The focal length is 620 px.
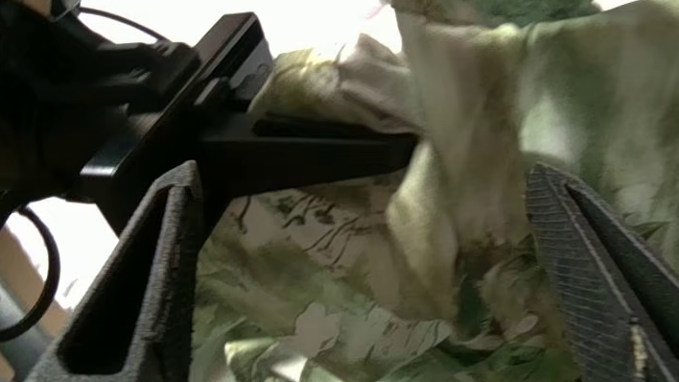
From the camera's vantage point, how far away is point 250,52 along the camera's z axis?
10.00 inches

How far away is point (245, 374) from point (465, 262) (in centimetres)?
39.4

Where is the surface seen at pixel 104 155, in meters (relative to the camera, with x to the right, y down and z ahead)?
(-0.078, -0.012, 0.201)

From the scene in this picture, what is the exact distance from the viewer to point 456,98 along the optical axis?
0.585ft

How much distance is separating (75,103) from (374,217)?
0.12m

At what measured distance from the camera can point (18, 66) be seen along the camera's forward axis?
22.3 cm

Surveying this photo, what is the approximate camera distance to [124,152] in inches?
7.84

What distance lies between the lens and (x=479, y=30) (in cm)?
17.3

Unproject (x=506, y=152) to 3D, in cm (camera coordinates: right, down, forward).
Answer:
(4.9, -1.1, 18.2)

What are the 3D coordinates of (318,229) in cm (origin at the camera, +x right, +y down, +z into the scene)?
(-0.8, 1.5, 24.1)

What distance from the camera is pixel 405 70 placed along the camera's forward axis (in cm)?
19.4

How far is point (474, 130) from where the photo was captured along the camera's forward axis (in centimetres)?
18.1

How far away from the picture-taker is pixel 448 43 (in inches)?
6.80

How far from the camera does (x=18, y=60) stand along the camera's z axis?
0.22m
